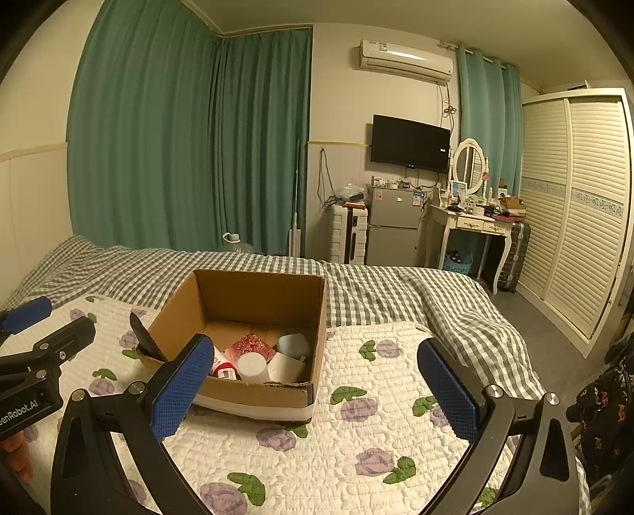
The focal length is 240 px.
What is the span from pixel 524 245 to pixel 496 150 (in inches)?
37.68

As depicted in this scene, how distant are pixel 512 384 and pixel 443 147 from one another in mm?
2200

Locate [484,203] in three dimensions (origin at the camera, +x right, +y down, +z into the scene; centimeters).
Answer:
(153.7, -58.1, 182.4)

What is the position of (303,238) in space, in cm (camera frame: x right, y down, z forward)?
(-13.7, -26.8, 236.3)

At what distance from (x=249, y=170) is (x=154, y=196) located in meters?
1.03

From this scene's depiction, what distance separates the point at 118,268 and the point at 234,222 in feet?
6.25

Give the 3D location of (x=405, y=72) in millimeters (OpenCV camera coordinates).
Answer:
(806, -1777, 1603)

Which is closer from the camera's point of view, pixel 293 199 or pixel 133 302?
pixel 133 302

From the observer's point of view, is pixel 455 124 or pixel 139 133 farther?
pixel 455 124

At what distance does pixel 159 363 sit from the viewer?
0.717ft

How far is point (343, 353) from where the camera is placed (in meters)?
0.38

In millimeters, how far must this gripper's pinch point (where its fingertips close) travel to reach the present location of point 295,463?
201

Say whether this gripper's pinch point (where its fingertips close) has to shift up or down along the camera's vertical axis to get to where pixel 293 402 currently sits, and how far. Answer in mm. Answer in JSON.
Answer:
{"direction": "down", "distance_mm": 104}

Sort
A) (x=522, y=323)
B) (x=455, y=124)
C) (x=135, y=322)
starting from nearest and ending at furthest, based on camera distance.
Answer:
(x=135, y=322), (x=522, y=323), (x=455, y=124)

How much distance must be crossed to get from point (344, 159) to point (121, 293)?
201.6 centimetres

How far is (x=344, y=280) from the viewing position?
56.6 cm

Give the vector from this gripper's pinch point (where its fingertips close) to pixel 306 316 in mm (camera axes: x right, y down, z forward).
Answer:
(-20, 48, 277)

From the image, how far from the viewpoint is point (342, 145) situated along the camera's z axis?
6.518 feet

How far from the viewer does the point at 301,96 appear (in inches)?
73.25

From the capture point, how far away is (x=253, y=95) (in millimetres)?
1859

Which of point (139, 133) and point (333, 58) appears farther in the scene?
point (333, 58)

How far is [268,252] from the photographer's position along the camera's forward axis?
2.44 meters

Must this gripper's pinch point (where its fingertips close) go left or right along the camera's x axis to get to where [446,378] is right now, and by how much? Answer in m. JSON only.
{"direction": "right", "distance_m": 0.047}

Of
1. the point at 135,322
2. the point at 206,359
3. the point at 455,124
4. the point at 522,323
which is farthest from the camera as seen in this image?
the point at 455,124

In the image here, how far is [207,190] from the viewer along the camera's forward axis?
207.8 cm

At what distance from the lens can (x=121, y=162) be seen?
0.96 metres

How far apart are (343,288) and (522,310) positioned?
2.07 m
